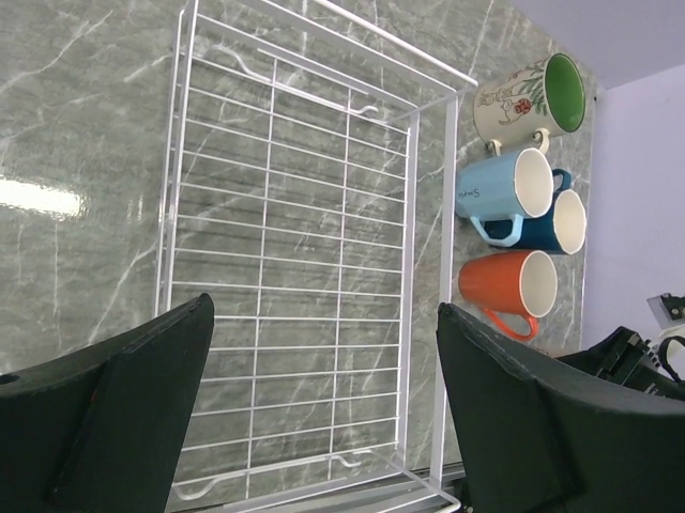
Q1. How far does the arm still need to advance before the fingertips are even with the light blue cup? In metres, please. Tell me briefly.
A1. Approximately 0.288 metres.

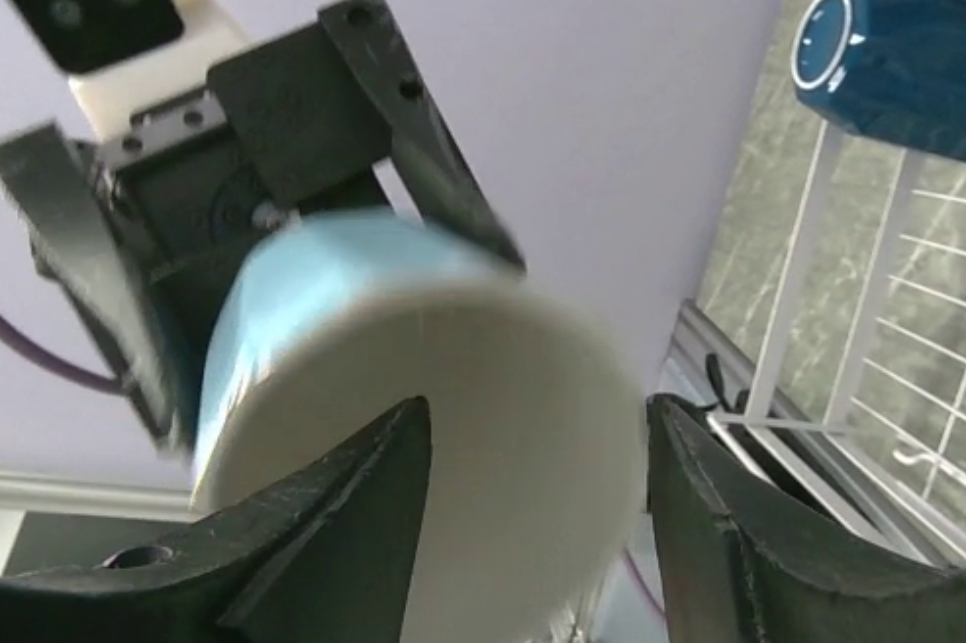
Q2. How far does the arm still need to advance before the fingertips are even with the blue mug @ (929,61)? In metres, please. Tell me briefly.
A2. Approximately 0.227 metres.

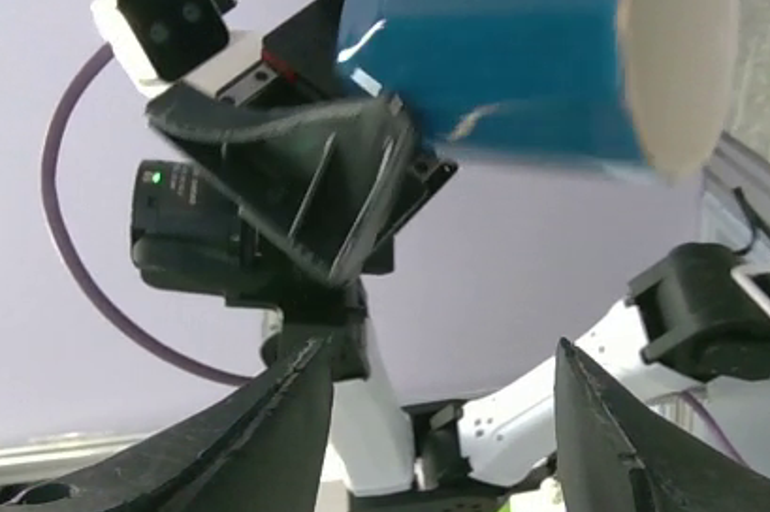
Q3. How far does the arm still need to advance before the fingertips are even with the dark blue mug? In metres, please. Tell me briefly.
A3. Approximately 0.076 metres.

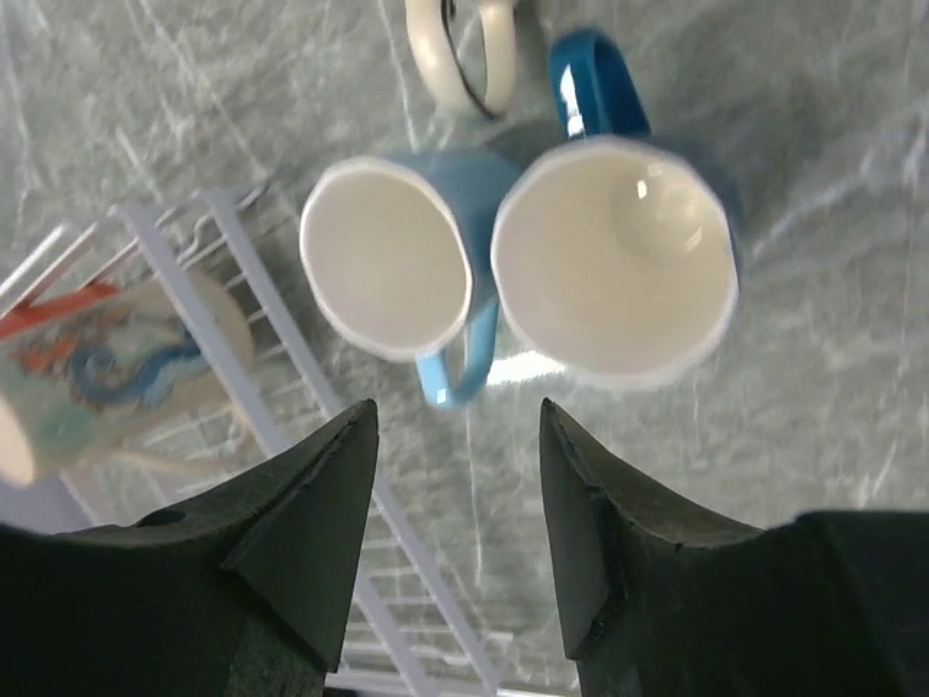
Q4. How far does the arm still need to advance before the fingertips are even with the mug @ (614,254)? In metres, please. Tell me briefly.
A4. Approximately 0.082 metres.

